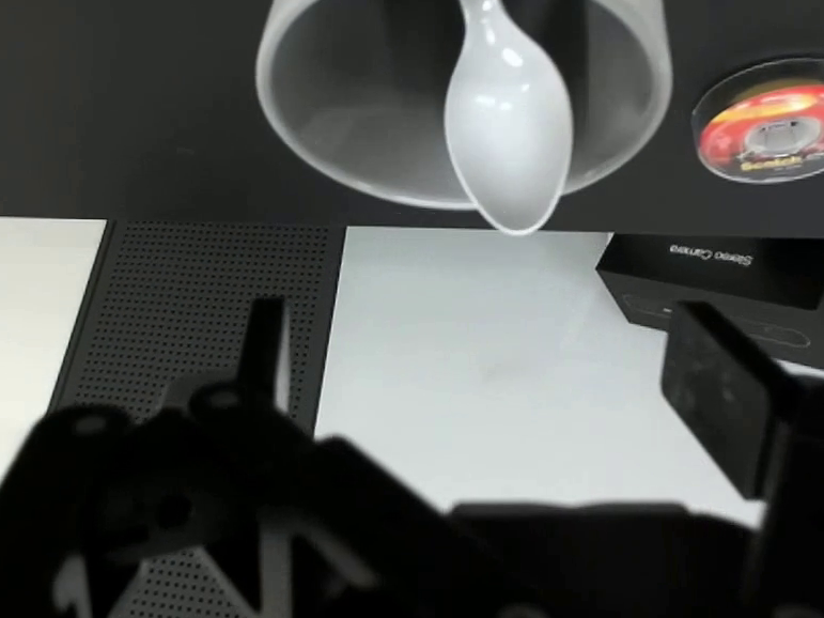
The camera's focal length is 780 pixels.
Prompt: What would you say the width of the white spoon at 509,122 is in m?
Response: 0.030

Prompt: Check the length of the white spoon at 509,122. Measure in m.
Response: 0.049

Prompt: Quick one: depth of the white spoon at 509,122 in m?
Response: 0.180

